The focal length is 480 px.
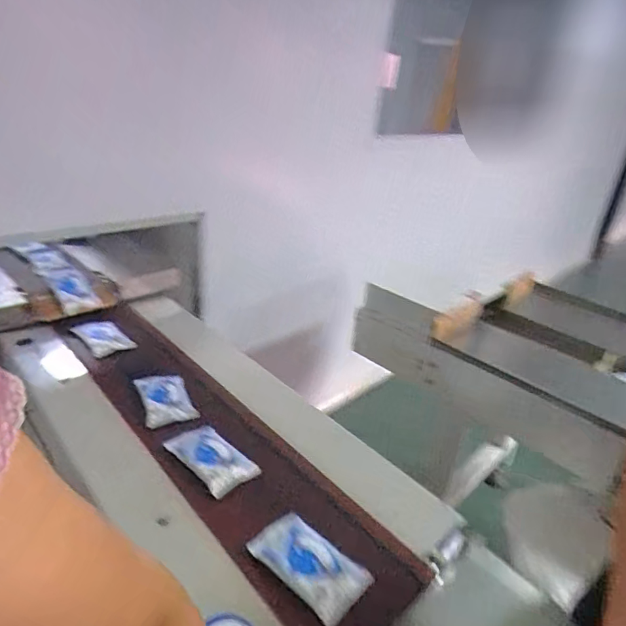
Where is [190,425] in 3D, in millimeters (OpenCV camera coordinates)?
(-214, 198, 834)

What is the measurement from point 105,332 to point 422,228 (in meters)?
0.84

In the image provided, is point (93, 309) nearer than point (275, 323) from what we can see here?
Yes

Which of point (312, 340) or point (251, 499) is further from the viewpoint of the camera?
point (312, 340)

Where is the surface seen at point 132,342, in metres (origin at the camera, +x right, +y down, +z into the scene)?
(-0.392, 0.063, 1.036)

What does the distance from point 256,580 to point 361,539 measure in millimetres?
155

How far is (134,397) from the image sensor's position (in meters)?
0.88

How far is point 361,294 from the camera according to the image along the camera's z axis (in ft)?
4.72

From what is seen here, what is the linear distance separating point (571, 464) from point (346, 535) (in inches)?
29.84

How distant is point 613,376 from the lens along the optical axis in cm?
119.0

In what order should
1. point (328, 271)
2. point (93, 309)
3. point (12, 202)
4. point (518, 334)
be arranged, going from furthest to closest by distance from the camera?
point (328, 271) > point (518, 334) > point (12, 202) > point (93, 309)

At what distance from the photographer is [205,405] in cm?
88.7

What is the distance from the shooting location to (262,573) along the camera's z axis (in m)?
0.61

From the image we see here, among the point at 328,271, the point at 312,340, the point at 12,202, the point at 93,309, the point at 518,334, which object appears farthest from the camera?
the point at 312,340

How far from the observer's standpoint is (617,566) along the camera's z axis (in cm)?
63.3

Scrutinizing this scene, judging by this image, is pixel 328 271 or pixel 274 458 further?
pixel 328 271

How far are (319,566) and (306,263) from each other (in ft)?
3.71

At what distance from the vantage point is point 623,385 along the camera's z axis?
3.872 ft

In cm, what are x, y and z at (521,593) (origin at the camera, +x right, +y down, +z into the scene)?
(31.3, 42.0, 71.5)

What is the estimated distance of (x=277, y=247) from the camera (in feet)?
5.66

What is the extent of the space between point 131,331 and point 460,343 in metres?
0.88

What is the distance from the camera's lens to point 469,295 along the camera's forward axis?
1402 millimetres

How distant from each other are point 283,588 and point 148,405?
401mm
